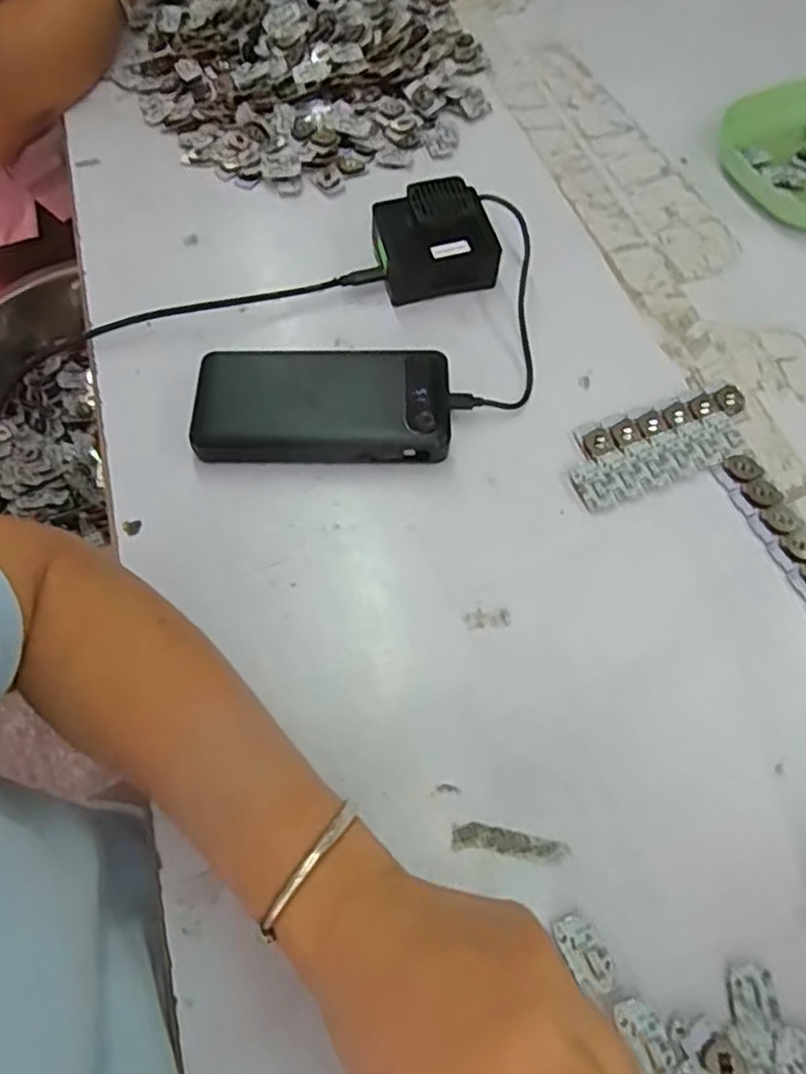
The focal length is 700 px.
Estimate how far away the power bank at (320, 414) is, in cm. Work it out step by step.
Opposite edges: (192, 408), (451, 406)
Actual size ~ 16.0 cm
Size in pixels = sqrt((451 - 192)**2 + (408 - 406)**2) = 259 px
Distance from the camera = focal length * actual size / size in pixels = 700 * 16.0 / 259 = 43.2 cm
